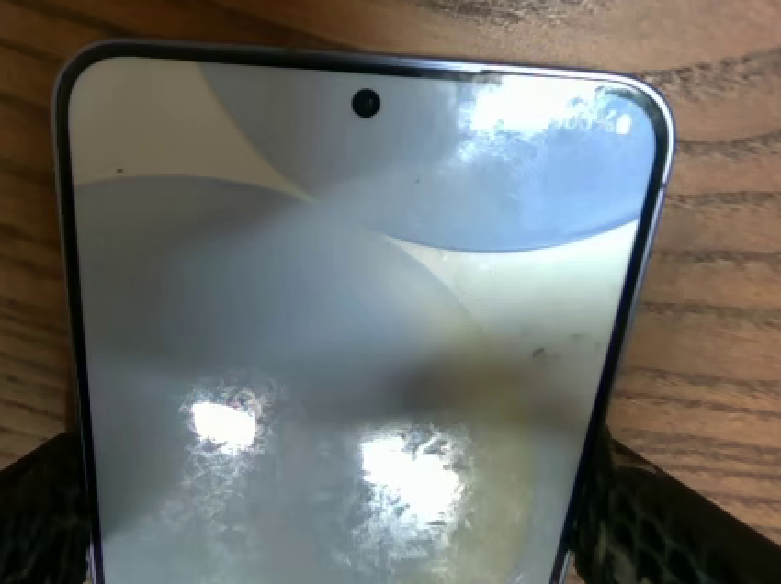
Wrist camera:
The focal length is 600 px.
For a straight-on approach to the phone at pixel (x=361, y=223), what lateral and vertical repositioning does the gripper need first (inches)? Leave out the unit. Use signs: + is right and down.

+0.1, -1.7

